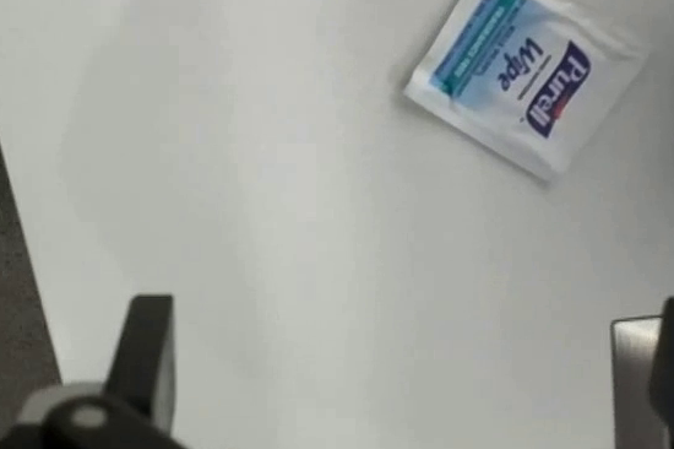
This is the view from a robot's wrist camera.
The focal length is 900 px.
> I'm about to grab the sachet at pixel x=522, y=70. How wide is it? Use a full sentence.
Side to side, the width of the sachet at pixel x=522, y=70 is about 2.3 in.
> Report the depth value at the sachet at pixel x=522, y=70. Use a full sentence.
The picture puts the sachet at pixel x=522, y=70 at a depth of 11.0 in.
